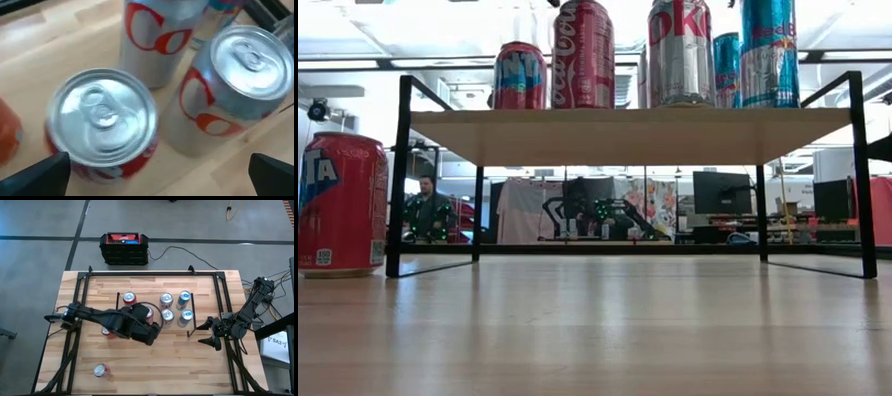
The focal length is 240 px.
Report the distance the red cola can at pixel x=101, y=126 lies ahead of the fingertips along the gripper's heading. [centimeters] Number only.
Answer: 1.9
Should you shift left or right to be lined up with the red cola can at pixel x=101, y=126?
Answer: left
Before grasping, in my camera's picture, do I need to go up or down to point straight at the red cola can at pixel x=101, y=126?
Answer: up
